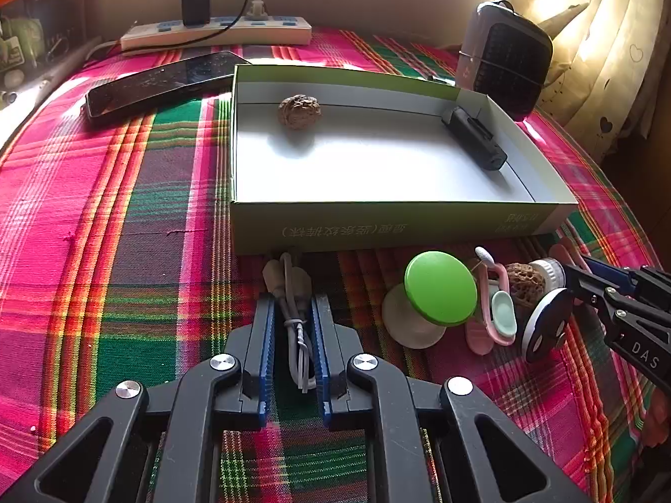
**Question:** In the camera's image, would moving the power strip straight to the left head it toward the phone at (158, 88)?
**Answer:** Yes.

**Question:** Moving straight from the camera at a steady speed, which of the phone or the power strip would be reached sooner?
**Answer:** The phone.

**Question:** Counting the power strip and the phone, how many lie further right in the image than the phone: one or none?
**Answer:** One.

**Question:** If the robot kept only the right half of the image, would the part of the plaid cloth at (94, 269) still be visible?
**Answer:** No.

